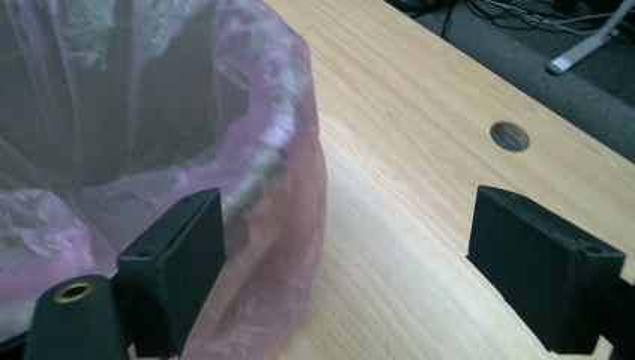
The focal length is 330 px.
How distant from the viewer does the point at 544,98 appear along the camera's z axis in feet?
4.56

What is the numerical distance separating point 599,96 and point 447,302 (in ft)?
5.36

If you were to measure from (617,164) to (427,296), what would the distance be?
12.07 inches

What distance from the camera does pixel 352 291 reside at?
0.30 metres

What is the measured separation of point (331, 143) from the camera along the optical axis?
0.39 meters

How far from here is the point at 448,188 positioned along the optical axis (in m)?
0.37

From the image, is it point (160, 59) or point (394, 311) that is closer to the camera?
point (160, 59)

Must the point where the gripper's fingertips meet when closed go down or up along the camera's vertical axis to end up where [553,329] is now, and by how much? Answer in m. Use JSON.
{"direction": "down", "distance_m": 0.025}

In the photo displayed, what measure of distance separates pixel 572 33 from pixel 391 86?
5.841 ft

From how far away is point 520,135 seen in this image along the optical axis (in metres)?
0.41

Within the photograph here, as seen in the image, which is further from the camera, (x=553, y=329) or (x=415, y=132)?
(x=415, y=132)

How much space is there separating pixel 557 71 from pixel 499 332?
1604mm

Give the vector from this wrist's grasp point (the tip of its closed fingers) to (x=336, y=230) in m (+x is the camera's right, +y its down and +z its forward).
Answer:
(0.011, 0.045, 0.223)

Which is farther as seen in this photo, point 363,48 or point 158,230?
point 363,48

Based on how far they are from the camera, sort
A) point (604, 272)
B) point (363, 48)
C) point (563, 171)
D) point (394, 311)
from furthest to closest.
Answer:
point (363, 48) > point (563, 171) > point (394, 311) > point (604, 272)

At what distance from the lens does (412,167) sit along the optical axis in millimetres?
380

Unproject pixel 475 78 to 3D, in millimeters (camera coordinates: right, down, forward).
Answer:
(228, -145, 465)

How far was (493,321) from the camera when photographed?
11.62 inches

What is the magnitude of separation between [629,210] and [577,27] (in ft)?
5.89

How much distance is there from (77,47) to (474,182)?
1.282ft

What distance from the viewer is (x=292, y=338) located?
0.28 meters

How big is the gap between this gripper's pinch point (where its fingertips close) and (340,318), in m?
0.21

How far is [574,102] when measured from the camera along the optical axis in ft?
4.53

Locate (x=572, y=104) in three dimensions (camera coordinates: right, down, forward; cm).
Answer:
(108.9, -32.1, 137.4)

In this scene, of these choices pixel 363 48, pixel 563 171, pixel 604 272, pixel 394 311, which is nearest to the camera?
pixel 604 272

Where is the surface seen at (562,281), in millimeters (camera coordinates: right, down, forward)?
(50, 21, 66)

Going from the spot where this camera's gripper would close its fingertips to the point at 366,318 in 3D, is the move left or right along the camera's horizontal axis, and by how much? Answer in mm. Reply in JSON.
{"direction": "right", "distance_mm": 36}
